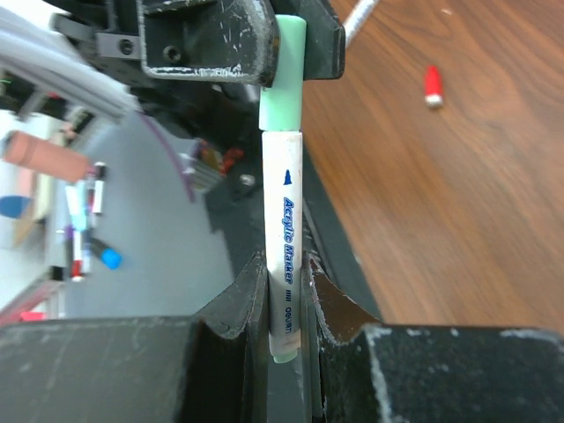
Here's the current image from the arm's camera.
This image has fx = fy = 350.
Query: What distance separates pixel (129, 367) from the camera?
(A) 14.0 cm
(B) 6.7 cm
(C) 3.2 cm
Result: (C)
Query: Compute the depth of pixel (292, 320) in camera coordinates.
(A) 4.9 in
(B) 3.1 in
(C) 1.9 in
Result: (A)
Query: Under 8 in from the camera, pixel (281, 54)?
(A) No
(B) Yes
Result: (B)
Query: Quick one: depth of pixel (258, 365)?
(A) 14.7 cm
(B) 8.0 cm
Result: (B)
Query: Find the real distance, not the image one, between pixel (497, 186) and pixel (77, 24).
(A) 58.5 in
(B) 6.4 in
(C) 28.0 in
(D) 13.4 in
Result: (D)
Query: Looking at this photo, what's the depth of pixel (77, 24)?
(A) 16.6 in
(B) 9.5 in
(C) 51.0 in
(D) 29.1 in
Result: (B)
